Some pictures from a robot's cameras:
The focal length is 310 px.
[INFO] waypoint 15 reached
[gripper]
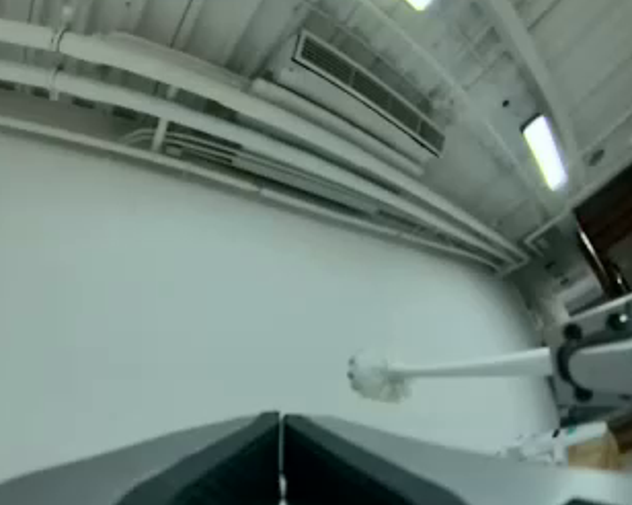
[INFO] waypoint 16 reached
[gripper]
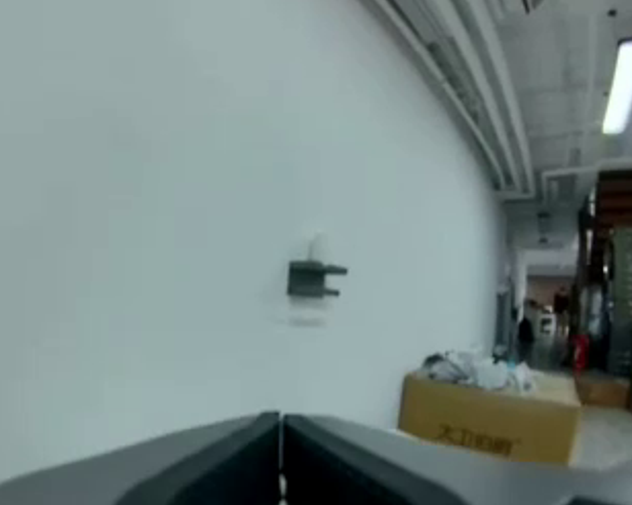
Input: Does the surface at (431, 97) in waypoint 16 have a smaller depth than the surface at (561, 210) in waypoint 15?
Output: Yes
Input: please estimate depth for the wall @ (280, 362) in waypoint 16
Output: Approx. 0.8 m
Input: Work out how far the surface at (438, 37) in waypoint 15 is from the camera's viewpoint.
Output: Approx. 1.4 m
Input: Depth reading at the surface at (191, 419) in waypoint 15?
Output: Approx. 0.8 m
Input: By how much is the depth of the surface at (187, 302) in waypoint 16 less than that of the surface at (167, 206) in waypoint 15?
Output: 0.6 m
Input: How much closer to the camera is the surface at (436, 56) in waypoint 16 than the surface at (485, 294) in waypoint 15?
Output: 1.5 m
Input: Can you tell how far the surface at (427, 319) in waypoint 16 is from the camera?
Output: Approx. 1.6 m
